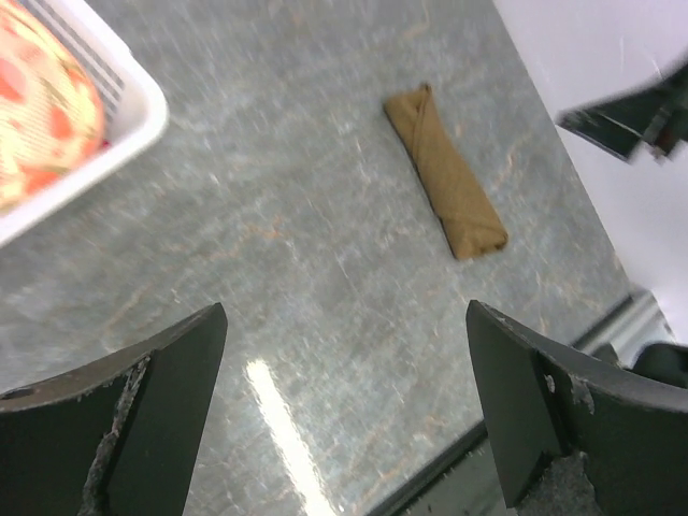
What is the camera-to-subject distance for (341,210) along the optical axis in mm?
502

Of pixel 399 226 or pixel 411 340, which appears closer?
pixel 411 340

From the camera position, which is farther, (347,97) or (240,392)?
(347,97)

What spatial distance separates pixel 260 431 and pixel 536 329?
1.388 feet

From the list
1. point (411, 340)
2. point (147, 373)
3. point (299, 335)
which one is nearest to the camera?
point (147, 373)

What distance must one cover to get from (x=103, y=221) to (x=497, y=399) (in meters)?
0.373

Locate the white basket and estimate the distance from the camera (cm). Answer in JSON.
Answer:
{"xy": [134, 113], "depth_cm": 32.6}

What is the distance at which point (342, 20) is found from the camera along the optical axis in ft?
1.938

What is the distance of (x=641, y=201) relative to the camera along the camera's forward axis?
749mm

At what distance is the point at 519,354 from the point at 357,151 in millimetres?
466

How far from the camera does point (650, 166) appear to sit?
2.364 feet

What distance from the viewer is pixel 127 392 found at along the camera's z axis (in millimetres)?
84

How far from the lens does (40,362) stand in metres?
0.325

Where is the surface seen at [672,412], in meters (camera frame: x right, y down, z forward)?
(0.042, 0.020, 0.055)

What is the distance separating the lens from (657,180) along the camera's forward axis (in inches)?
28.40

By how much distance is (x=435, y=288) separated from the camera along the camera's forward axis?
1.770 feet

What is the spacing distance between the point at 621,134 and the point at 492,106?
1.190 feet

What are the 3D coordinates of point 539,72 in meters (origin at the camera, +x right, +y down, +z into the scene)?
(0.366, -0.363, 0.809)
